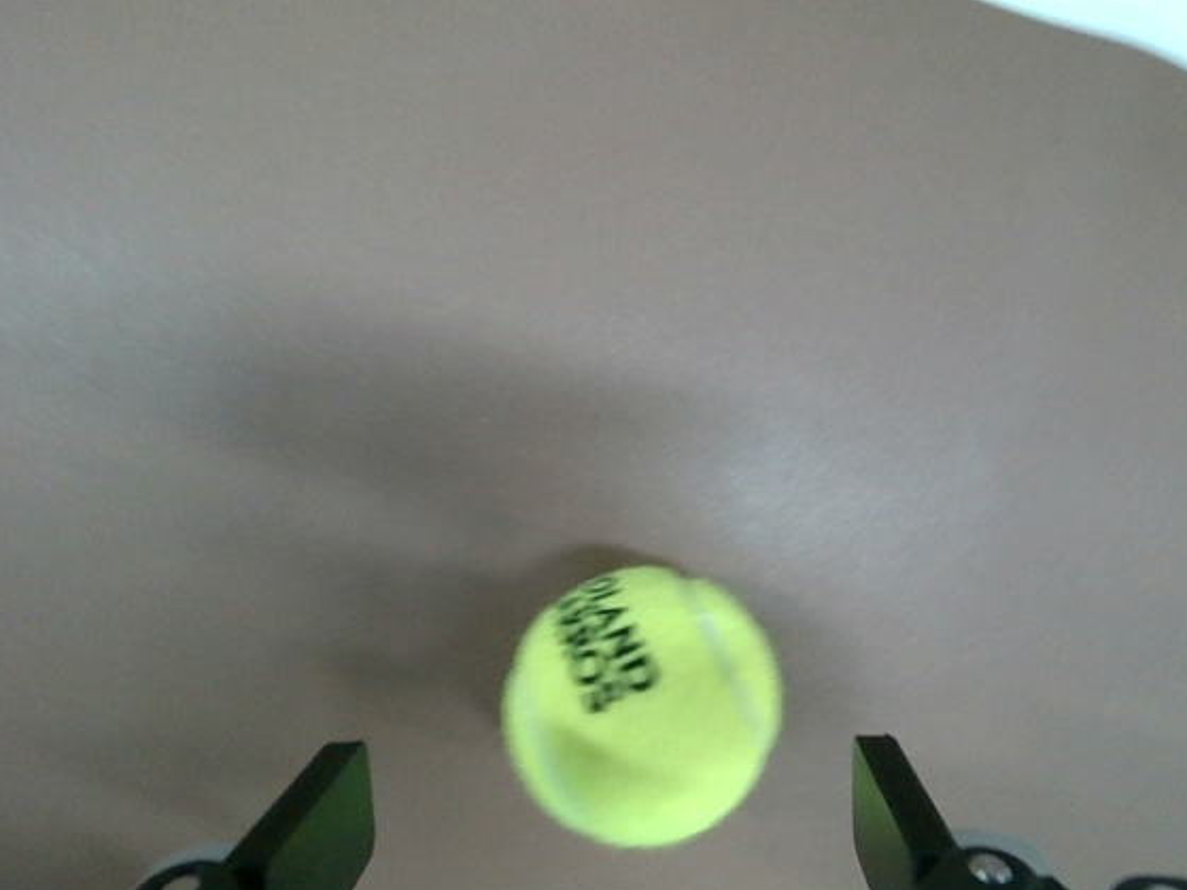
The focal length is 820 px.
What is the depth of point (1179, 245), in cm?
24.9
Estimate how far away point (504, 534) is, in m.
0.239
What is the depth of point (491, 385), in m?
0.238
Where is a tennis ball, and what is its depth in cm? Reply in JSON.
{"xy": [642, 697], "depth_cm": 18.2}
